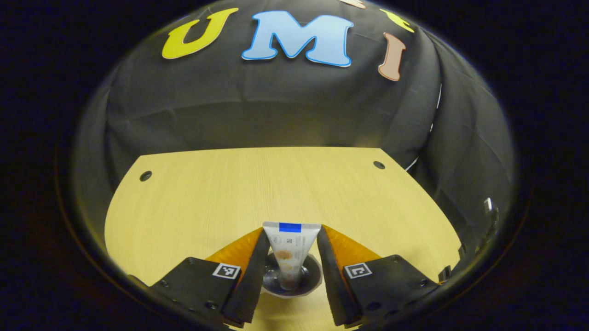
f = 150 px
Could you estimate how far the white toothpaste tube at (289,250) is from the camera, in millimetres? Roughly is fine. Just the number. Answer: 126
Report the depth value at the surface at (341,146). I need it in millimetres. Roughly is fine. Just the number. Answer: 637
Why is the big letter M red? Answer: It's blue, not red.
Depth of the surface at (396,82) from the viewer, in millimetres? Roughly is fine. Just the number. Answer: 428
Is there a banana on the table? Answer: No, there is no banana on the table.
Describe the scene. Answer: A gripper with orange-backed fingers holds a pale tube above a light wood table, with a dark round dish beneath it. Behind the table hangs a black cloth with large colorful letters on it.
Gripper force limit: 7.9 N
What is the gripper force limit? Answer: 7.9 N
